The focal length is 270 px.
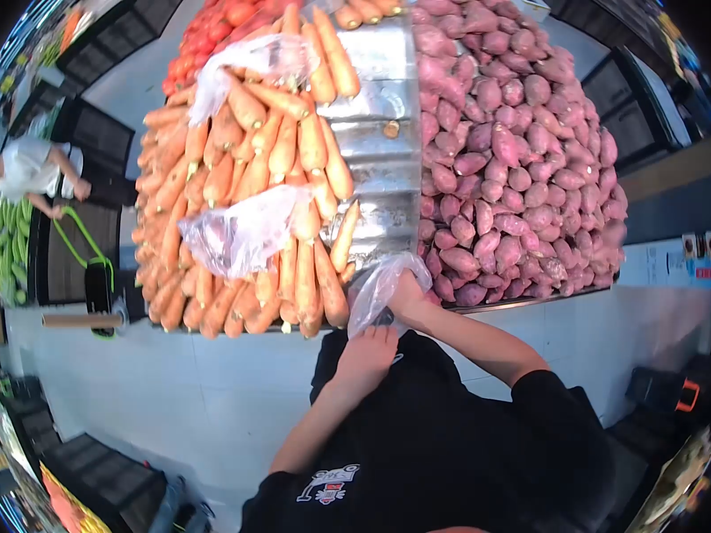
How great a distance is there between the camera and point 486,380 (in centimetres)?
45.0

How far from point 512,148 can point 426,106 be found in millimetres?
176

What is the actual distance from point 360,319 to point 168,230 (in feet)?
1.541

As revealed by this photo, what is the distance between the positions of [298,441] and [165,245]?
1.613ft

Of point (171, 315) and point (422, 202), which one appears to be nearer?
point (422, 202)

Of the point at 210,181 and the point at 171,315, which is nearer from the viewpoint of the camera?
the point at 210,181

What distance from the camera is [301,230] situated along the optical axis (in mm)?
508

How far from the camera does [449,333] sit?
475 mm

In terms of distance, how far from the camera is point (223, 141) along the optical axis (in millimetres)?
397

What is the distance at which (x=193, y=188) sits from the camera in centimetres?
46.1

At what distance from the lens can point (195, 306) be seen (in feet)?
1.901

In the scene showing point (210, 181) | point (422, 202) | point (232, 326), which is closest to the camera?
point (210, 181)

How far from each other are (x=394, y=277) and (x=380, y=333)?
106 mm

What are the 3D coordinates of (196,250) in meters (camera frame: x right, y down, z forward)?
(-0.289, -0.032, 0.438)

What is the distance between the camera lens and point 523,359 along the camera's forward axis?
38.8 cm

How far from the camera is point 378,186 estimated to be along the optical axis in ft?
1.839

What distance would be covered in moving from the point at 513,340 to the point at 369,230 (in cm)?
37.8

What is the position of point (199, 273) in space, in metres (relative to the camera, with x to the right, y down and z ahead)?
(-0.352, 0.012, 0.547)

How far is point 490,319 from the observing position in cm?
207.0

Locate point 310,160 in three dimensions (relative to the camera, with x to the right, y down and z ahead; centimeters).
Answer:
(-7.7, -18.7, 45.0)

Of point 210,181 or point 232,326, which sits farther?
point 232,326

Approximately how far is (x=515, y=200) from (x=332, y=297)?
1.397ft

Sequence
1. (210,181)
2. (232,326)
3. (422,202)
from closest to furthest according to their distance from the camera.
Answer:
1. (210,181)
2. (422,202)
3. (232,326)
